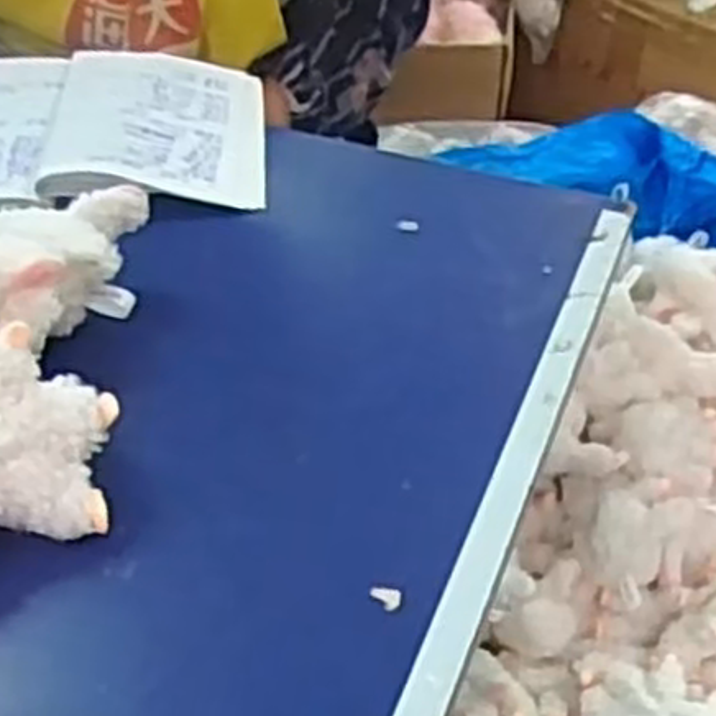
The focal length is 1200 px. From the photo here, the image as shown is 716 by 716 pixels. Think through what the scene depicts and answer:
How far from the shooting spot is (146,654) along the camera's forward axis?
1.620 ft

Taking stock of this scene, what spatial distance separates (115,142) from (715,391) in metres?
0.608

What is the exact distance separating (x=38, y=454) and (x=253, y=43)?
62.0cm

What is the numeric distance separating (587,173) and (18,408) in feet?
3.020

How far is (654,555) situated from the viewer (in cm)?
101.0

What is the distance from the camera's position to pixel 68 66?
873 millimetres

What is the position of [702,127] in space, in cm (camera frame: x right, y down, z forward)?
(41.1, -27.2, 147.7)

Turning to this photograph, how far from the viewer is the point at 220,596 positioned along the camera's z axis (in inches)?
20.40

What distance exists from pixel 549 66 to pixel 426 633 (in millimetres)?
1384

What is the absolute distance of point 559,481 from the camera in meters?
1.075

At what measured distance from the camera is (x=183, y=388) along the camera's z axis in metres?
0.616

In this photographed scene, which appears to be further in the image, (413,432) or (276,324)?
(276,324)

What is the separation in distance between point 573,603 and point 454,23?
0.859m

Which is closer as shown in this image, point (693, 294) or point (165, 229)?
point (165, 229)

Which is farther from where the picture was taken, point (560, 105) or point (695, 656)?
point (560, 105)

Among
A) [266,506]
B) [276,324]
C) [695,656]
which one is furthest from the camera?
[695,656]

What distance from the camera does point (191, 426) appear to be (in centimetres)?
59.7

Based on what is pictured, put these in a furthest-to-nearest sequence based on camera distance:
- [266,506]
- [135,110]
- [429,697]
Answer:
[135,110], [266,506], [429,697]

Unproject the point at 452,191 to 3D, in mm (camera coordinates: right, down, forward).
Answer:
(61, -105, 787)

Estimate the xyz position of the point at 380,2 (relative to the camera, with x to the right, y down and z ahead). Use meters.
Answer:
(0.020, -0.318, 1.132)

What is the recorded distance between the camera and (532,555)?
3.485ft

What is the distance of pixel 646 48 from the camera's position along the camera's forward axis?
5.466 ft

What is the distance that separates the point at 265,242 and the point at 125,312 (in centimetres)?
11.9
